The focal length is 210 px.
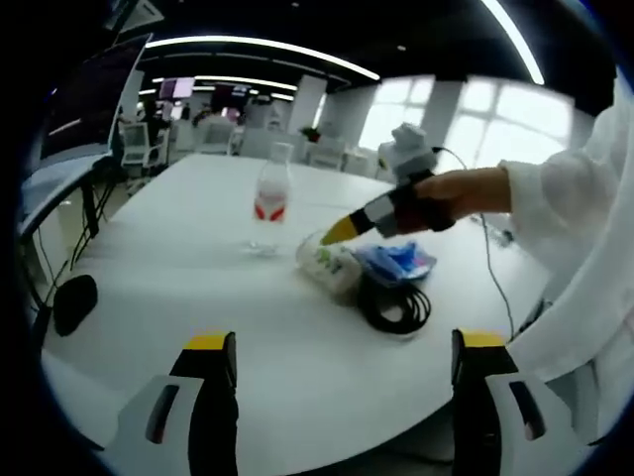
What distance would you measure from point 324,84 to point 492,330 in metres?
6.247

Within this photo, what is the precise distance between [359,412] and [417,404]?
0.071 meters

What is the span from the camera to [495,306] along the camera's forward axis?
15.43 inches

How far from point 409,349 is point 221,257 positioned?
307 millimetres

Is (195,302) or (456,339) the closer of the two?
(456,339)

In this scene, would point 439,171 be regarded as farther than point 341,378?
Yes

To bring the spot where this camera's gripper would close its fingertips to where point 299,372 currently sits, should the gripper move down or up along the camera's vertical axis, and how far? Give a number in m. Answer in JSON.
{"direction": "down", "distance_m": 0.079}

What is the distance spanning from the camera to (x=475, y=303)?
38.1 centimetres

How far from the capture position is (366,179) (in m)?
1.244

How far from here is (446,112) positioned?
241.0 cm

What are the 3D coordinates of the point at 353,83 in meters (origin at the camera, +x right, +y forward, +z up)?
(0.434, 4.435, 4.281)

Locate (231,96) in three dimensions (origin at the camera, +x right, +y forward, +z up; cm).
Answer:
(-161.0, 232.1, 224.0)

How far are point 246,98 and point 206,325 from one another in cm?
348.8

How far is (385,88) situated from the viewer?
3.543m

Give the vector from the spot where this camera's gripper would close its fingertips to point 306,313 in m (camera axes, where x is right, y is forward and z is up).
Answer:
(-0.036, 0.132, -0.039)

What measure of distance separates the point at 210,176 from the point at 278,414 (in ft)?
2.344

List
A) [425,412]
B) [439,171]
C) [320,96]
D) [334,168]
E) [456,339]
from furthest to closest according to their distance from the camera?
[320,96], [334,168], [439,171], [425,412], [456,339]

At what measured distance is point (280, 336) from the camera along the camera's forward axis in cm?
21.5

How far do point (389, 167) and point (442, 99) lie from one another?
3456 mm

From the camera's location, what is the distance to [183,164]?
665mm

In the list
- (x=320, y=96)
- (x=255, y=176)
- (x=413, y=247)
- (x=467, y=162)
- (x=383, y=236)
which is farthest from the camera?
(x=320, y=96)

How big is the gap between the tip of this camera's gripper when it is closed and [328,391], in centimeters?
10.6

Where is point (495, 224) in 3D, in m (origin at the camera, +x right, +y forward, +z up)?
(1.842, 1.927, 0.223)

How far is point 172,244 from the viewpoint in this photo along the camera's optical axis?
27.6 centimetres

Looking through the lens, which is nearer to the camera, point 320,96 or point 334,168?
point 334,168

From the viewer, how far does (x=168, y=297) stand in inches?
7.67

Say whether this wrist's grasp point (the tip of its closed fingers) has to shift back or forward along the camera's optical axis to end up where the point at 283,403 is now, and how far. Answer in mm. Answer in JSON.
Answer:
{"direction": "forward", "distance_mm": 24}
